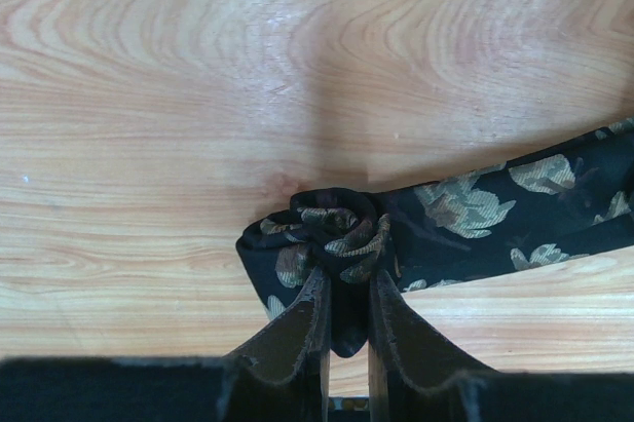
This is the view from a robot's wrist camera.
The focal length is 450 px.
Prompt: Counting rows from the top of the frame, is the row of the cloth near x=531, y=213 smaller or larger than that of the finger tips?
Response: smaller

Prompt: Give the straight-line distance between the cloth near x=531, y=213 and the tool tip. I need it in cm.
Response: 6.5 cm

